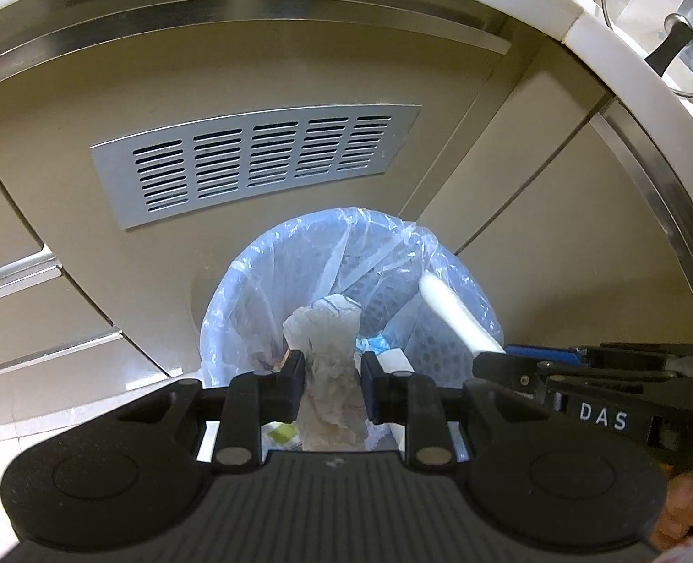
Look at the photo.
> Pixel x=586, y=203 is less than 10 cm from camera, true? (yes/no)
no
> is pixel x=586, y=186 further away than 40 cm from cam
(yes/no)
no
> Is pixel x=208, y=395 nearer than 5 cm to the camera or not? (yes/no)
no
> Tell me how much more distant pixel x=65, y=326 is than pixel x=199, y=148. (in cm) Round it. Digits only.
9
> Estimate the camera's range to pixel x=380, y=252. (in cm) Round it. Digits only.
32
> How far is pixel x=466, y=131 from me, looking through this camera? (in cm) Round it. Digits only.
29
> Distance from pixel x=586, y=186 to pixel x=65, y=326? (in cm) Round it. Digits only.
52
